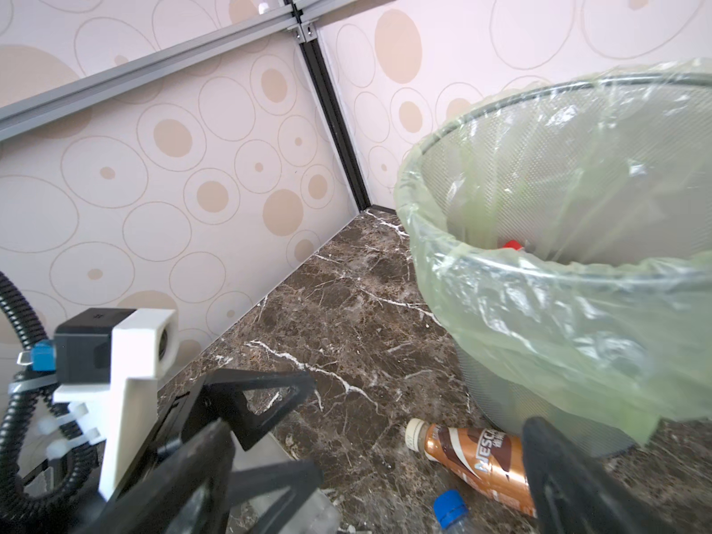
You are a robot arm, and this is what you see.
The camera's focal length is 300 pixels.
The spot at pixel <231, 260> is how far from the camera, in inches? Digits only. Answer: 26.5
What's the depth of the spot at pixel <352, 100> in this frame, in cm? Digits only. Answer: 67.1
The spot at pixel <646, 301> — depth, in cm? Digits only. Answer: 11.8
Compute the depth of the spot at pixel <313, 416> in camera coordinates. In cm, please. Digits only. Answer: 44.2
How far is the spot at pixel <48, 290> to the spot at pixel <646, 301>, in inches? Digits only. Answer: 28.0
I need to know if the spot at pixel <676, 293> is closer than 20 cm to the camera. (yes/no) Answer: yes
